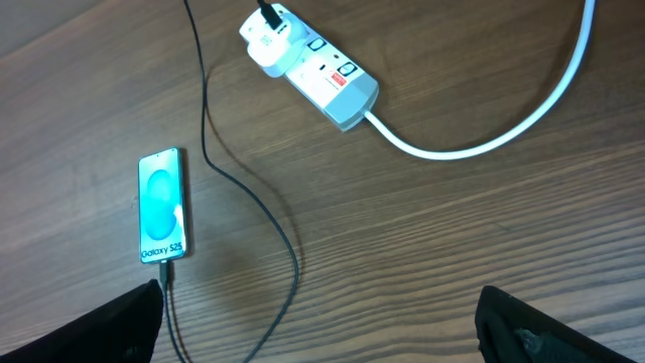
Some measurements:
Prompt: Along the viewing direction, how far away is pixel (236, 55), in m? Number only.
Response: 0.455

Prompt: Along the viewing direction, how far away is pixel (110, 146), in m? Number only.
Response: 0.482

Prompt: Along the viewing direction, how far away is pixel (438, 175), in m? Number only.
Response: 0.339

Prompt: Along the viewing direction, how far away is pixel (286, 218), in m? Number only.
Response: 0.375

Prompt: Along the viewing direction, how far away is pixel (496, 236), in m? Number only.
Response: 0.311

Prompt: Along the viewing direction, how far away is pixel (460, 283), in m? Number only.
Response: 0.310

